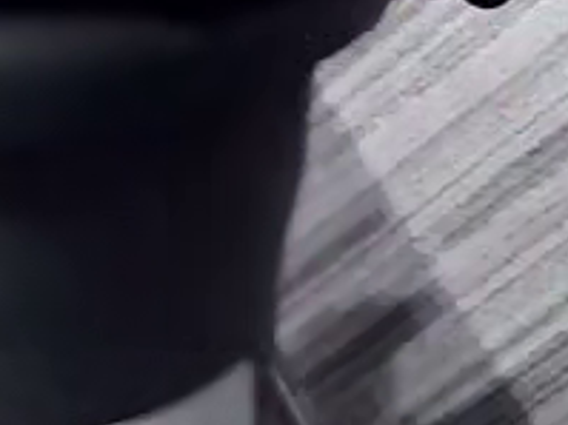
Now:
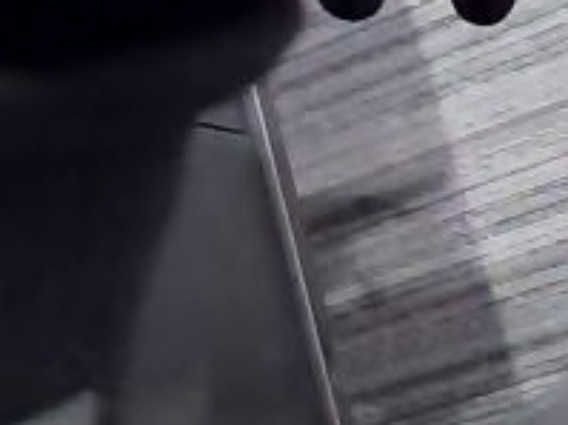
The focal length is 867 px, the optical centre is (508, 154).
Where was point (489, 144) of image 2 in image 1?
[414, 166]
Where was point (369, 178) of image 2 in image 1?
[311, 234]
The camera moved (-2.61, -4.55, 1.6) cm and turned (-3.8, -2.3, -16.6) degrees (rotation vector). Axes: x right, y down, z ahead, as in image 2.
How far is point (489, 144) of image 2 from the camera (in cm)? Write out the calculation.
Same point in image 1: (414, 166)
Lens distortion: small
Without the rotation = (414, 166) rotated by (3.8, 2.3, 16.6) degrees = (457, 87)
Parallax in y = 87 − 144 = -57 px
Pixels from centre = 87 − 154 = -67 px
Depth = (focal length × move down − pixels from centre × move ahead) ÷ parallax = (867 × (-4.55) − (-67) × 1.6) ÷ (-57) = (-3944.85 − (-107.2)) ÷ (-57) = -3837.65 ÷ (-57) = 67.3 cm
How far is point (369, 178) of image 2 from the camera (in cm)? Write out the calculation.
Same point in image 1: (311, 234)
Lens distortion: small
Without the rotation = (311, 234) rotated by (3.8, 2.3, 16.6) degrees = (341, 123)
Parallax in y = 123 − 178 = -55 px
Pixels from centre = 123 − 154 = -31 px
Depth = (focal length × move down − pixels from centre × move ahead) ÷ parallax = (867 × (-4.55) − (-31) × 1.6) ÷ (-55) = (-3944.85 − (-49.6)) ÷ (-55) = -3895.25 ÷ (-55) = 70.8 cm
